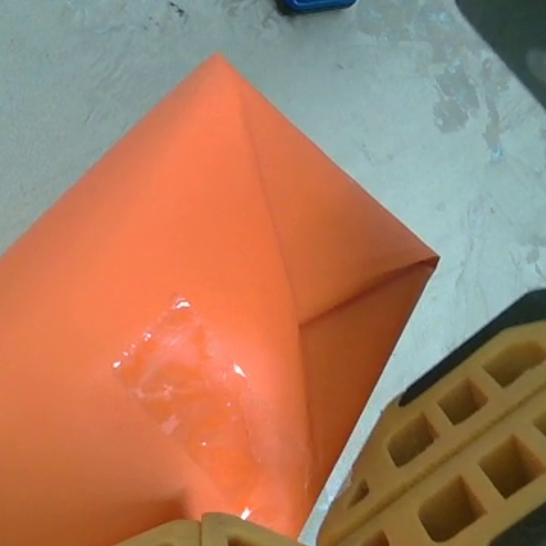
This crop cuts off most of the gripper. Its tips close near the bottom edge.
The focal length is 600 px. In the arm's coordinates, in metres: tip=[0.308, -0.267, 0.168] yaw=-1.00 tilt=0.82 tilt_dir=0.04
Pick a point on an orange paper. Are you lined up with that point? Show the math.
Orange paper: at (171, 353)
Spot straight below the gripper: (3, 494)
Offset right in the picture ≈ -0.006 m (measured parallel to the ground, though from here the point appears right of the landing spot)
Offset up in the picture ≈ 0.029 m
Picture right, in the arm's axes = (cos(yaw), sin(yaw)) = (cos(-1.00), sin(-1.00)) = (0.540, -0.841)
Picture up, in the arm's axes = (-sin(yaw), cos(yaw)) = (0.841, 0.540)
Move = offset right × picture right + offset up × picture up = -0.006 × (0.540, -0.841) + 0.029 × (0.841, 0.540) = (0.021, 0.021) m
Target = tip + move = (0.308, -0.267) + (0.021, 0.021) = (0.329, -0.246) m
Distance to move = √(0.021² + 0.021²) = 0.030 m
Lined up (within 0.02 m)? 0.030 ≥ 0.02, so no
